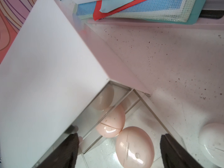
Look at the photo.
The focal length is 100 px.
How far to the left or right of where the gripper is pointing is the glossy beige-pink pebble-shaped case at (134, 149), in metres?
0.015 m to the right
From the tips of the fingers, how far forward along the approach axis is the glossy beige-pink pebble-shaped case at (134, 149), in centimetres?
1.2 cm
